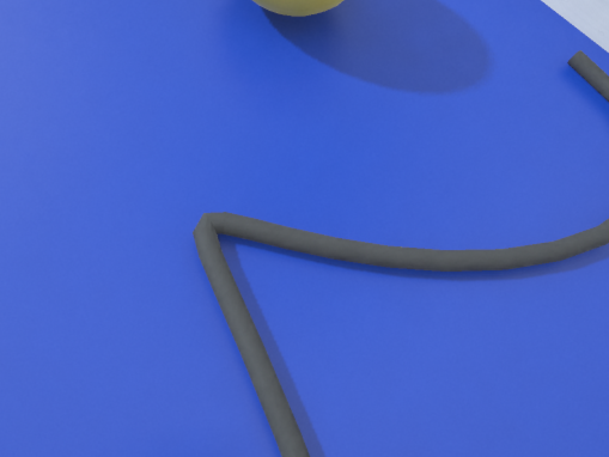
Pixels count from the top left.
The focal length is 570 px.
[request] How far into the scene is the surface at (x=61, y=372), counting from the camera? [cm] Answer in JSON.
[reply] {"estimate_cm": 14.5}
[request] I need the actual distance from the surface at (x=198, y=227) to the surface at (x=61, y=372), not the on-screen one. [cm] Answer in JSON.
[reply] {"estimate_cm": 5.1}
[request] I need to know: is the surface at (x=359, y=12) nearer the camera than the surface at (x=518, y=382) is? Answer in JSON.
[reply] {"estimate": false}
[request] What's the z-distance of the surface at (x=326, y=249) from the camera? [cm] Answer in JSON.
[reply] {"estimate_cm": 16.7}
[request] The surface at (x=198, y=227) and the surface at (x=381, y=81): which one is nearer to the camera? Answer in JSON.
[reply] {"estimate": "surface at (x=198, y=227)"}
